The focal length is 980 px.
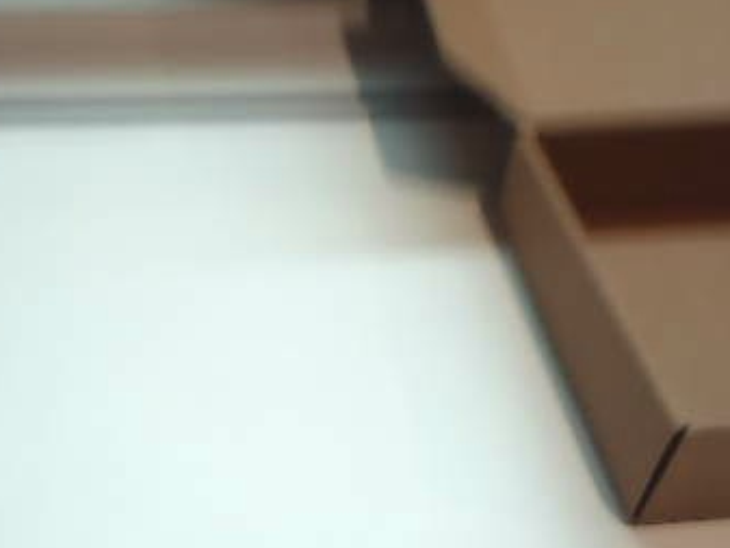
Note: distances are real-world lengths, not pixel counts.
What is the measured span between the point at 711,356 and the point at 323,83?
10.99 inches

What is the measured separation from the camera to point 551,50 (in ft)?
1.737

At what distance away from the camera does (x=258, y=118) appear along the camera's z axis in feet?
1.898

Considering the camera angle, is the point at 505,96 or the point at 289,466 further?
the point at 505,96

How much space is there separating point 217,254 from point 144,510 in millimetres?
153

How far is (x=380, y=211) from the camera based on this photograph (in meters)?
0.525

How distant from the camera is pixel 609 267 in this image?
0.505 m

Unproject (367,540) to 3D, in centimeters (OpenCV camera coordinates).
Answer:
(0.1, 10.3, 37.8)

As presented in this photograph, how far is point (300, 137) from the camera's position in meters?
0.567

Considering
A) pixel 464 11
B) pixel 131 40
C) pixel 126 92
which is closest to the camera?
pixel 464 11

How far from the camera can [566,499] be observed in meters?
0.402

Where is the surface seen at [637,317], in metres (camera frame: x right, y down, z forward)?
(0.128, 0.021, 0.480)

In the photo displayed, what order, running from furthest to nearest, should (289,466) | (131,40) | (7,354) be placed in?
(131,40) → (7,354) → (289,466)

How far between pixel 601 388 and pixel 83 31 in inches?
16.28

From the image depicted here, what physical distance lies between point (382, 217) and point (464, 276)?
5.7 cm

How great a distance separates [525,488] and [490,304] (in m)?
0.105

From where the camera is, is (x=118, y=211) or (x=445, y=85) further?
(x=445, y=85)

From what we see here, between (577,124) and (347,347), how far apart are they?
15.9 centimetres

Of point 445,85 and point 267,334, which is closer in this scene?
point 267,334

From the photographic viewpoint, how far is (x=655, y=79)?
1.715ft

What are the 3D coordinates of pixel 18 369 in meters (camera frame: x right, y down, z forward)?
(-0.153, 0.042, 0.422)

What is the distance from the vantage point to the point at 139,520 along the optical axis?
37.3cm

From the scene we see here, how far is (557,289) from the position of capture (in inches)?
17.74
